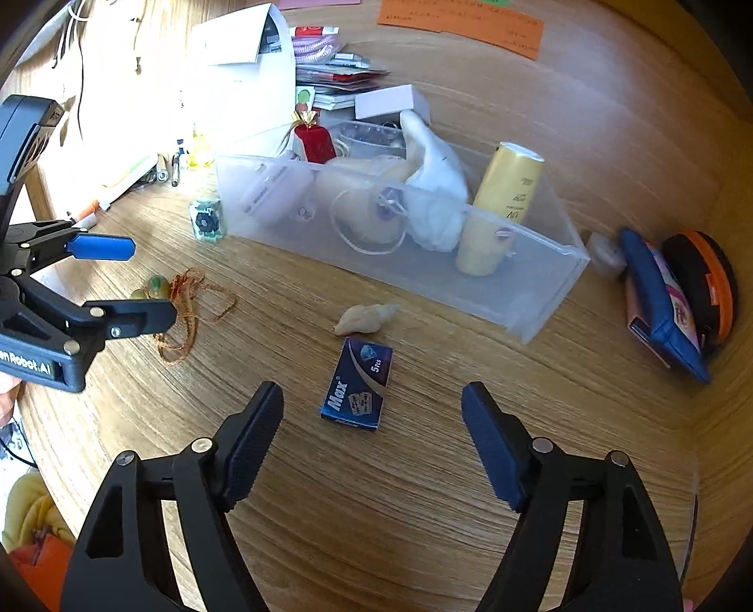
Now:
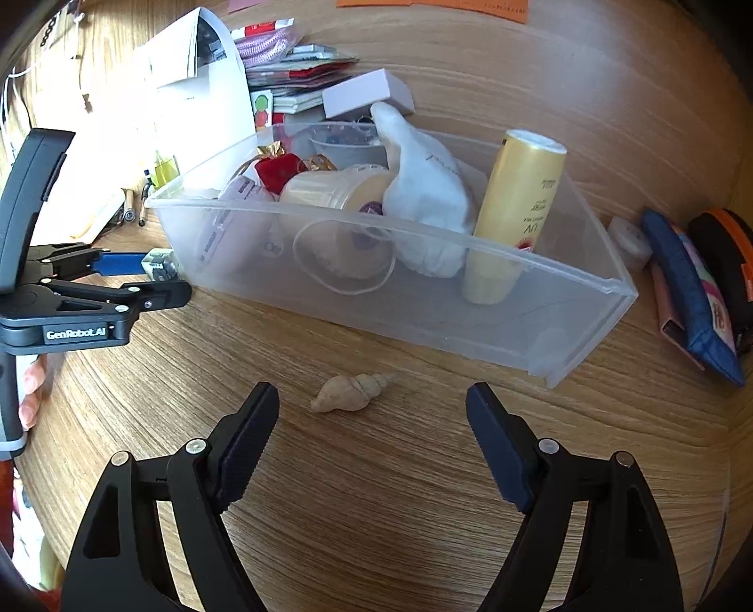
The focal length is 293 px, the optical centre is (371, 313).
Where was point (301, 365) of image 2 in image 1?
[325, 299]
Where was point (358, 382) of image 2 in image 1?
[374, 308]
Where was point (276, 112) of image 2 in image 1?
[315, 106]
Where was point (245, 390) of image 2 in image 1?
[275, 312]
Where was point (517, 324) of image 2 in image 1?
[498, 279]
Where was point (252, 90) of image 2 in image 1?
[298, 84]
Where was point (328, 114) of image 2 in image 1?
[358, 116]
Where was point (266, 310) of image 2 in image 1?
[295, 259]
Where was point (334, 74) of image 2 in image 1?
[367, 82]
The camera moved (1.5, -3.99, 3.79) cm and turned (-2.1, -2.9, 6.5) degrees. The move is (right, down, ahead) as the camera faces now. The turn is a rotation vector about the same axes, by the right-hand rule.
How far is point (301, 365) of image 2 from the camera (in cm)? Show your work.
Same point in image 1: (325, 299)
Lens distortion: small
Without the rotation = (325, 299) rotated by (2.1, 2.9, -6.5) degrees = (338, 293)
Parallax in y = 293 − 365 = -72 px
Pixels from centre = 293 − 313 = -20 px
Depth = (focal length × move down − pixels from centre × move ahead) ÷ parallax = (293 × (-3.99) − (-20) × 3.79) ÷ (-72) = (-1169.07 − (-75.8)) ÷ (-72) = -1093.27 ÷ (-72) = 15.2 cm
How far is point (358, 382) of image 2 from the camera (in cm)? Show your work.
Same point in image 1: (374, 308)
Lens distortion: small
Without the rotation = (374, 308) rotated by (2.1, 2.9, -6.5) degrees = (388, 296)
Parallax in y = 296 − 382 = -86 px
Pixels from centre = 296 − 313 = -17 px
Depth = (focal length × move down − pixels from centre × move ahead) ÷ parallax = (293 × (-3.99) − (-17) × 3.79) ÷ (-86) = (-1169.07 − (-64.43)) ÷ (-86) = -1104.64 ÷ (-86) = 12.8 cm
